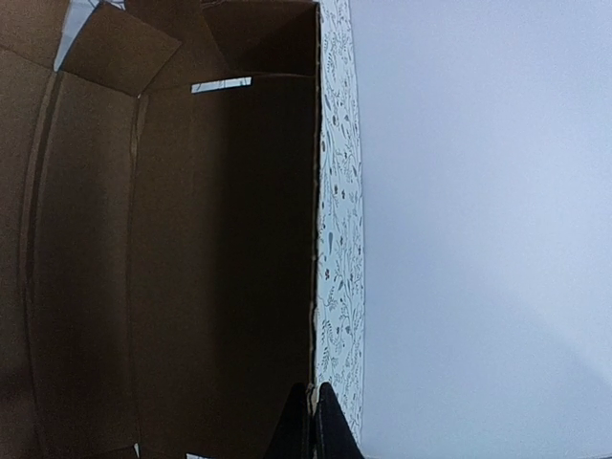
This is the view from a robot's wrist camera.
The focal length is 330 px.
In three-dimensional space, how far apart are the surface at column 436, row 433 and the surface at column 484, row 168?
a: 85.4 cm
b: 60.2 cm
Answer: b: 60.2 cm
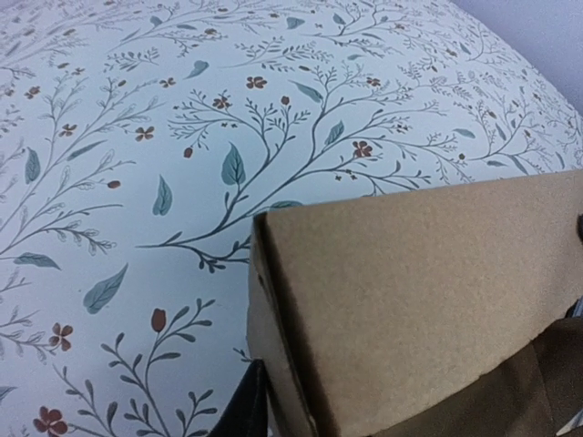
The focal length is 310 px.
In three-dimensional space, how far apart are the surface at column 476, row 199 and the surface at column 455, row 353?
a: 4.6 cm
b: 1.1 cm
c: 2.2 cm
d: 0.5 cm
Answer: a: 4.6 cm
